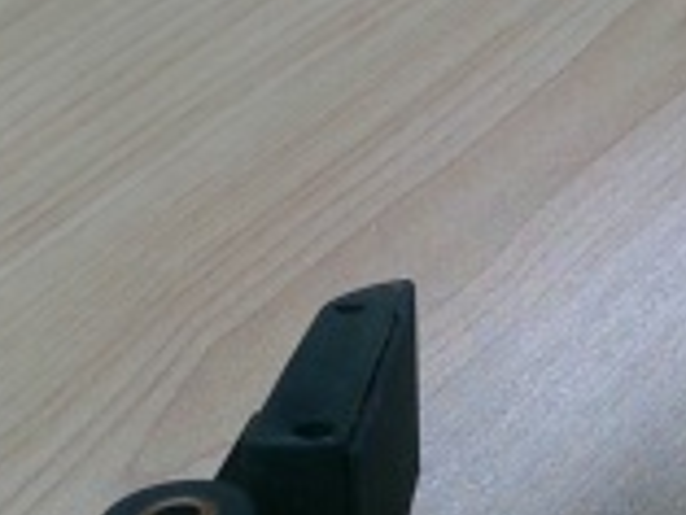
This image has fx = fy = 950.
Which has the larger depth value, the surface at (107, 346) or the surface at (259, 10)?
the surface at (259, 10)
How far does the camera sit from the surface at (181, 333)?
The surface at (181, 333) sits about 159 millimeters away.
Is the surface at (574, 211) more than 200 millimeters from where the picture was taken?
no
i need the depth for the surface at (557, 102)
Estimated at 171 millimeters.
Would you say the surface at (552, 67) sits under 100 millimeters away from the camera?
no
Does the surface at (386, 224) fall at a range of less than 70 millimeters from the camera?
no
